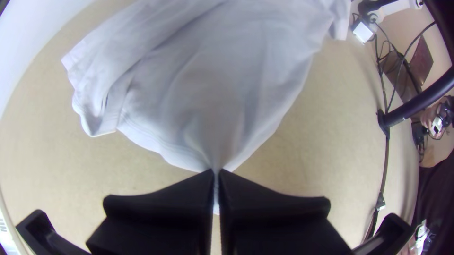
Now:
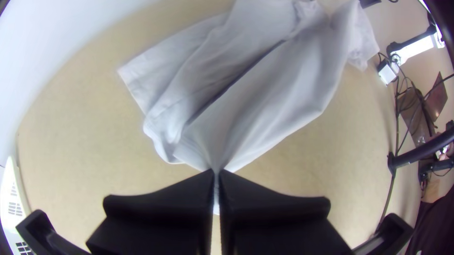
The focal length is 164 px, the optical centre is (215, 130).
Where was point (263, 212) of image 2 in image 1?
on the gripper
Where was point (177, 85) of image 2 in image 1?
[102, 56]
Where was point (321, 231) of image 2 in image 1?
on the gripper
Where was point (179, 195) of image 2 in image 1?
on the gripper
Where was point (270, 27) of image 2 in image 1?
out of view
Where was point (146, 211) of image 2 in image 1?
on the gripper
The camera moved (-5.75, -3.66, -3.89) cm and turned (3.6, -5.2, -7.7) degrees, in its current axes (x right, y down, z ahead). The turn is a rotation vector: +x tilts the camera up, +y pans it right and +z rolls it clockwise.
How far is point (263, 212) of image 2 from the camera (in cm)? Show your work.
In image 1: it moves with the camera, so can't triangulate
Depth by eye ≈ 3.6 cm
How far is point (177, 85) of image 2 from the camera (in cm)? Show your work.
In image 1: (102, 56)
Lens distortion: too large to triangulate
Depth by eye ≈ 19.7 cm
